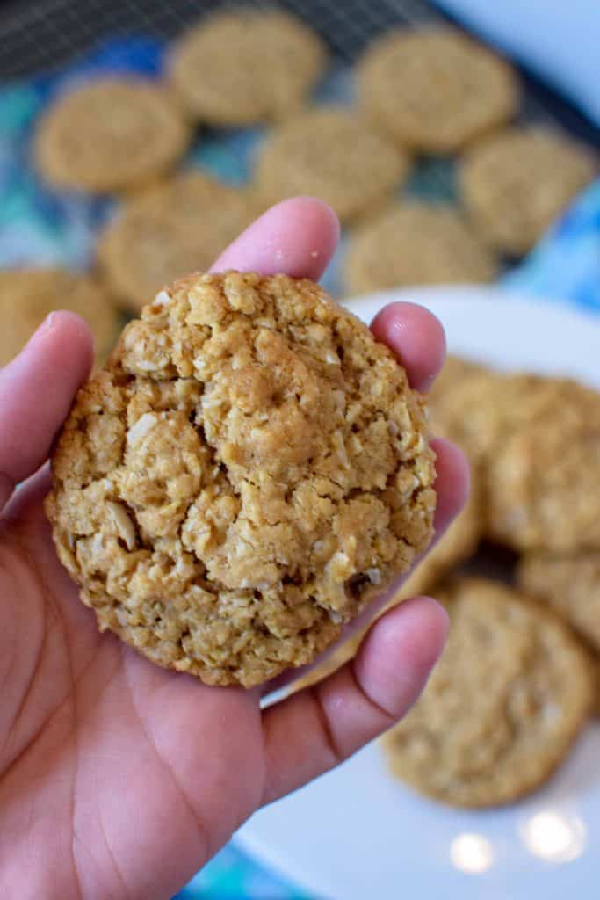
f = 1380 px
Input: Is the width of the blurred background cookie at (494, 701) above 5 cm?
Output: yes
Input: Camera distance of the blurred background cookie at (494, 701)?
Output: about 17.1 in
